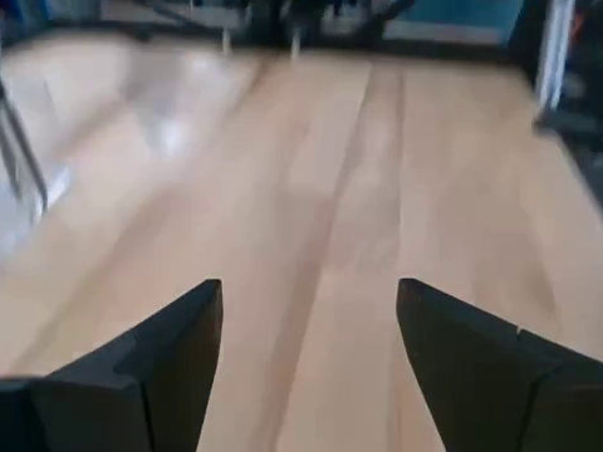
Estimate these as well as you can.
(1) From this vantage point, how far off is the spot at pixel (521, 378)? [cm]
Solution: Approx. 6.3 cm.
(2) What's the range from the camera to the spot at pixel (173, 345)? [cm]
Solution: Approx. 6.9 cm.
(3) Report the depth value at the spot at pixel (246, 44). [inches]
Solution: Approx. 25.4 in.
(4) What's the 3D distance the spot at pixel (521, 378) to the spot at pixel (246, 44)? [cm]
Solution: Approx. 67.2 cm.
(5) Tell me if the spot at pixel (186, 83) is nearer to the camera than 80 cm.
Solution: Yes.
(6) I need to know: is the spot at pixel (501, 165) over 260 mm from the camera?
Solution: Yes.
